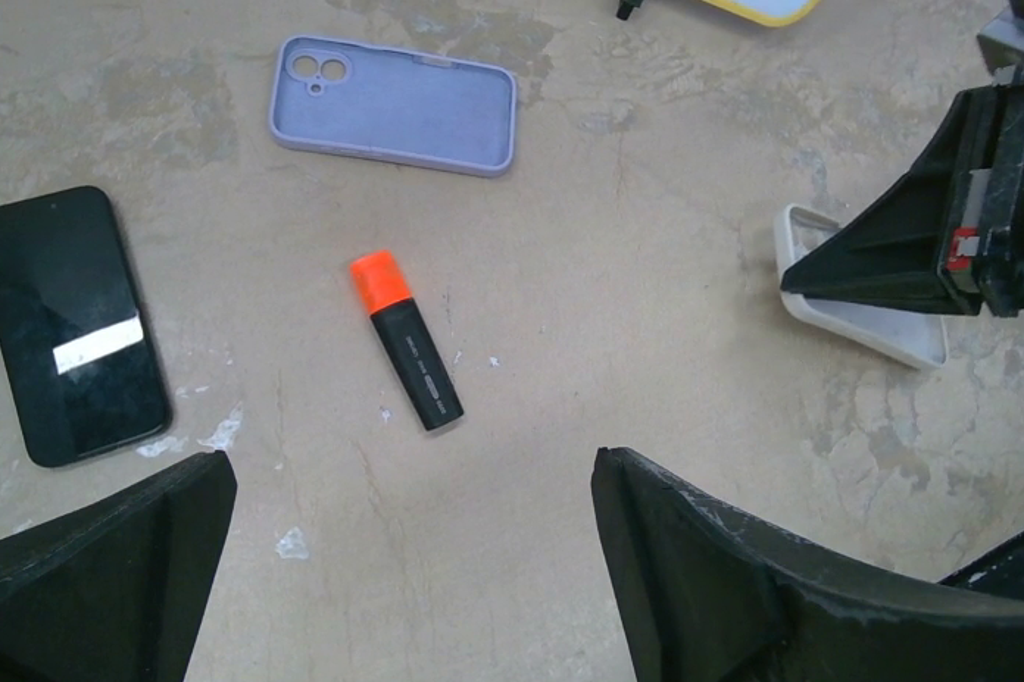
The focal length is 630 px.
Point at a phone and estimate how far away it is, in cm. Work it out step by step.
Position in the image: (69, 324)
Edge pixels: (40, 197), (105, 453)
Span in pixels = sqrt((105 - 40)**2 + (453 - 197)**2) = 264 px
Real span ~ 14.7 cm
Depth = focal length * real span / span in pixels = 630 * 14.7 / 264 = 35.1 cm
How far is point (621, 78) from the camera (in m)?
0.44
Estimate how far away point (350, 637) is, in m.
0.33
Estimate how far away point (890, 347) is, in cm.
40.4
